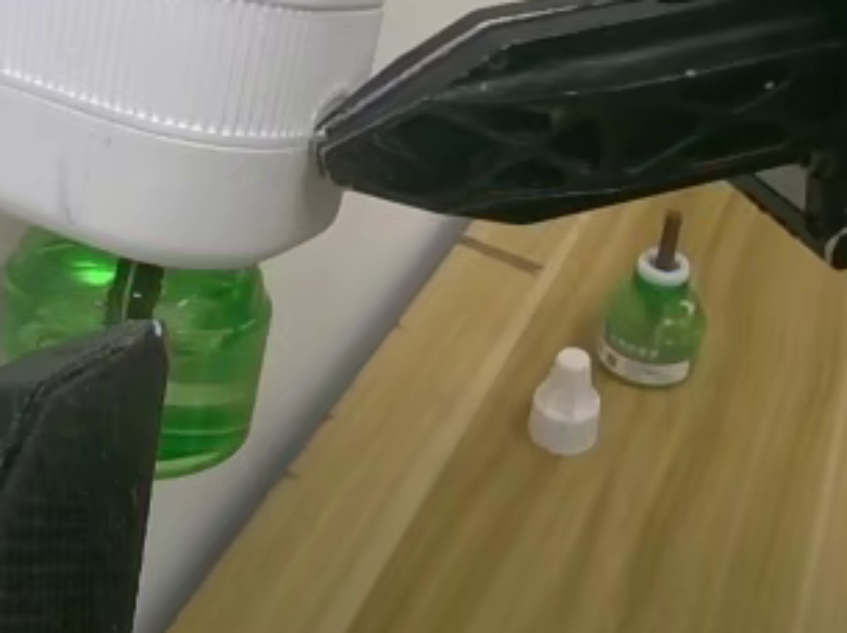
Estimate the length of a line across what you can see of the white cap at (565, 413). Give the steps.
Real size ~ 4.1 cm
Edges: (565, 351), (565, 453)
Size in the image = 453 - 351 = 102 px
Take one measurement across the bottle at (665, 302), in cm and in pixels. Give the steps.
Real size ~ 3.7 cm
Edges: (622, 285), (704, 318)
Size in the image = sqrt((704 - 622)**2 + (318 - 285)**2) = 88 px
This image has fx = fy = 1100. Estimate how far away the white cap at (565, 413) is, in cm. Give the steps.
Distance from the camera = focal length * real size / size in the image = 1100 * 4.1 / 102 = 44.2 cm
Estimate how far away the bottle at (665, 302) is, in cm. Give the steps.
Distance from the camera = focal length * real size / size in the image = 1100 * 3.7 / 88 = 46.2 cm
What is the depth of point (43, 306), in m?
0.15
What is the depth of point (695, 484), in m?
0.42
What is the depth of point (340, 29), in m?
0.14
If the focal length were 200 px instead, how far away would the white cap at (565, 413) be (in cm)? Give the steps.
Distance from the camera = focal length * real size / size in the image = 200 * 4.1 / 102 = 8.0 cm
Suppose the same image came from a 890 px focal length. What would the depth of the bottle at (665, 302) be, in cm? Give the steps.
Distance from the camera = focal length * real size / size in the image = 890 * 3.7 / 88 = 37.4 cm
